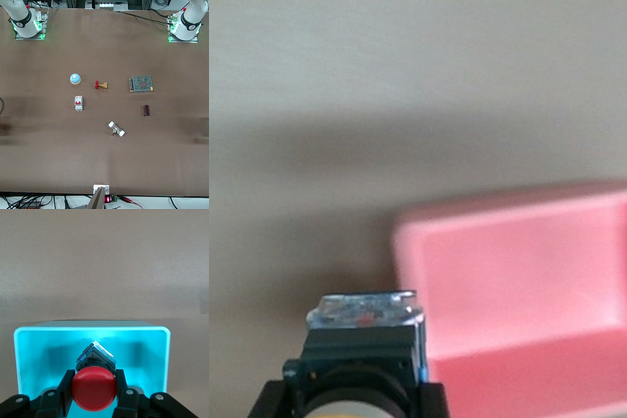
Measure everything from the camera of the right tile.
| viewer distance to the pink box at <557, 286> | 0.331 metres. |
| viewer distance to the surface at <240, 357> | 0.305 metres. |
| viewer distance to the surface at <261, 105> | 0.283 metres. |
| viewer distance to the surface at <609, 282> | 0.336 metres. |
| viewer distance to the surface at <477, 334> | 0.329 metres. |
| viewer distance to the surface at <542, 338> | 0.337 metres. |
